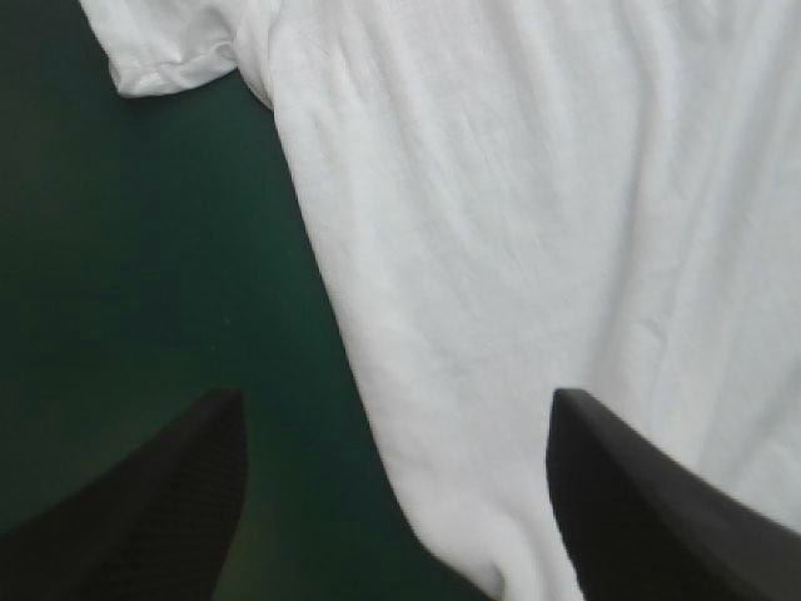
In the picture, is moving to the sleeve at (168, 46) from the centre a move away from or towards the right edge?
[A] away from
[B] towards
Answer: A
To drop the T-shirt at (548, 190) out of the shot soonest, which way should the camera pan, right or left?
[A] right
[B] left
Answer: B
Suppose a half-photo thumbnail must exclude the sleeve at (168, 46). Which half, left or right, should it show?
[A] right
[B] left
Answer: A
